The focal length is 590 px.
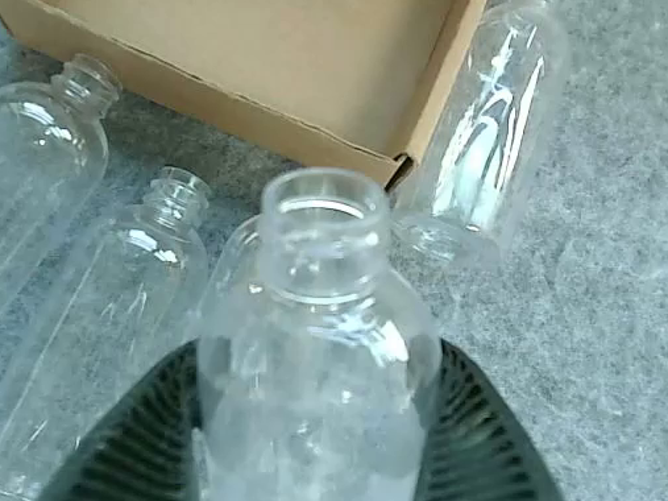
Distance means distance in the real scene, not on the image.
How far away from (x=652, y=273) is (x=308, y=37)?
165mm

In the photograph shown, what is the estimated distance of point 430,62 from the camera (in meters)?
0.234

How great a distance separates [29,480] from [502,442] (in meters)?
0.159

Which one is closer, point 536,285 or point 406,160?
point 406,160

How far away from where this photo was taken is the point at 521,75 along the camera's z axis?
0.246 meters

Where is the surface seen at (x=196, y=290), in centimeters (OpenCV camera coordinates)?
(-4.8, 1.4, 20.9)

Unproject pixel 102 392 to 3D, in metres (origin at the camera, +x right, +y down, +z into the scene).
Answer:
(-0.076, 0.046, 0.196)

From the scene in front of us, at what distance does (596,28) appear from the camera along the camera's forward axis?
0.259m

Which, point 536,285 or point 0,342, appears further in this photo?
point 536,285

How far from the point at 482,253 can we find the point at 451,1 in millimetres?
108

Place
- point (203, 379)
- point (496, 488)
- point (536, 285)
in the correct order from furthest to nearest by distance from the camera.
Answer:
1. point (536, 285)
2. point (203, 379)
3. point (496, 488)

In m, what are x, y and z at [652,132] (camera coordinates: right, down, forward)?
(0.134, -0.050, 0.250)

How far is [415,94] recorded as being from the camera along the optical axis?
0.230 metres

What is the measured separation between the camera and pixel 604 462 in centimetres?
21.4

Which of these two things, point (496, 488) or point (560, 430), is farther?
point (560, 430)

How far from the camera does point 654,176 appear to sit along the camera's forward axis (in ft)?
0.803

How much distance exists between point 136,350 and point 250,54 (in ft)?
0.389

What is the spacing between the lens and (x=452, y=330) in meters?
0.218

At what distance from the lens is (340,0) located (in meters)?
0.242

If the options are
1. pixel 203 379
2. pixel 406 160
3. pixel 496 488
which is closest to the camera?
pixel 496 488

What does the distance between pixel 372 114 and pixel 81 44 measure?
106mm

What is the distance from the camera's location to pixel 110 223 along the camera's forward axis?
8.27 inches

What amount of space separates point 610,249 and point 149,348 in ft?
0.582
